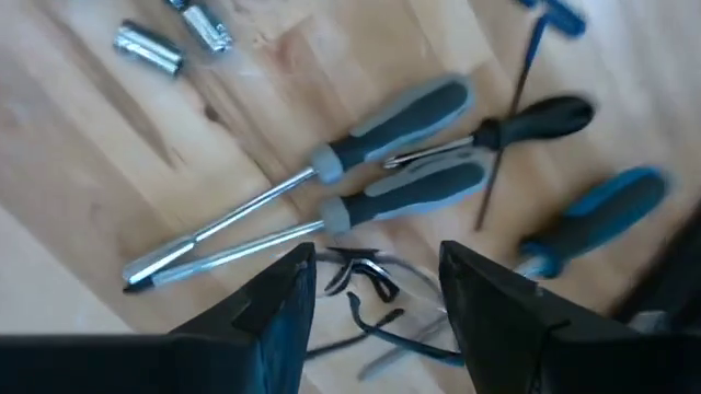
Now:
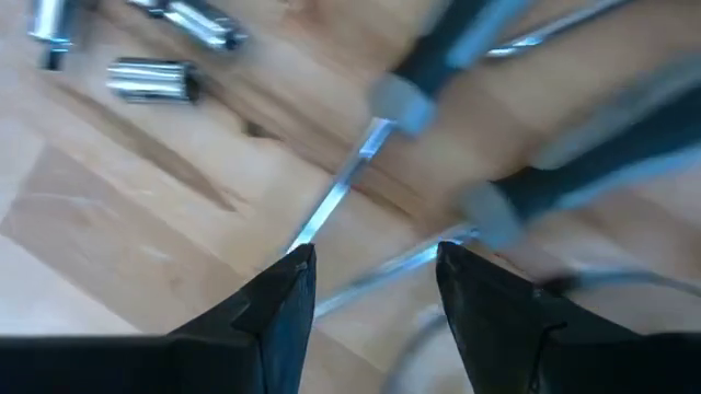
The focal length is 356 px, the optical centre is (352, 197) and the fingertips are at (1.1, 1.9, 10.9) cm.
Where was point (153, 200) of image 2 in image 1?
[101, 135]
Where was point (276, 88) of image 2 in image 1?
[238, 92]
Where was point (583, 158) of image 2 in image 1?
[389, 193]
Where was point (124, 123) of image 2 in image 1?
[95, 60]
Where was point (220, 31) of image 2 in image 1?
[218, 39]
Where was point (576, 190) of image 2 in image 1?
[385, 215]
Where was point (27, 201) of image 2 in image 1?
out of view
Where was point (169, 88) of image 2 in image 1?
[162, 62]
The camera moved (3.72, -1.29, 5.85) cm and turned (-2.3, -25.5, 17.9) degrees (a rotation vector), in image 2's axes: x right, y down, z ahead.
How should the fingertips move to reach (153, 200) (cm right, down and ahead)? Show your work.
In image 1: (101, 135)
Lens distortion: small
Without the rotation = (101, 135) rotated by (2.3, 25.5, -17.9) degrees = (282, 177)
Disparity in x = 282 - 153 = 129 px
Pixels from centre = 282 - 352 = -70 px
Depth = (focal length * move right - pixels from centre * move ahead) / disparity = (356 * 3.72 - (-70) * 5.85) / 129 = (1324.32 - (-409.5)) / 129 = 1733.82 / 129 = 13.4 cm
Right of the camera = (x - centre x) * depth / focal length = (153 - 352) * 13.4 / 356 = -7.5 cm
Down from the camera = (y - centre y) * depth / focal length = (200 - 197) * 13.4 / 356 = 0.1 cm
Offset = (right, down, depth) - fingertips = (-7.5, 0.1, 13.4) - (1.1, 1.9, 10.9) = (-8.6, -1.8, 2.5) cm
Would the fingertips close on that exact spot? no
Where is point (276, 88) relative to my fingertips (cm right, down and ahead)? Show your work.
In image 1: (238, 92)
Lens distortion: small
Without the rotation = (238, 92) rotated by (2.3, 25.5, -17.9) degrees = (370, 97)
Disparity in x = 370 - 276 = 94 px
Pixels from centre = 370 - 352 = 18 px
Depth = (focal length * move right - pixels from centre * move ahead) / disparity = (356 * 3.72 - 18 * 5.85) / 94 = (1324.32 - 105.3) / 94 = 1219.02 / 94 = 13.0 cm
Right of the camera = (x - centre x) * depth / focal length = (276 - 352) * 13.0 / 356 = -2.8 cm
Down from the camera = (y - centre y) * depth / focal length = (88 - 197) * 13.0 / 356 = -4.0 cm
Offset = (right, down, depth) - fingertips = (-2.8, -4.0, 13.0) - (1.1, 1.9, 10.9) = (-3.9, -5.9, 2.1) cm
Would the fingertips close on that exact spot? no
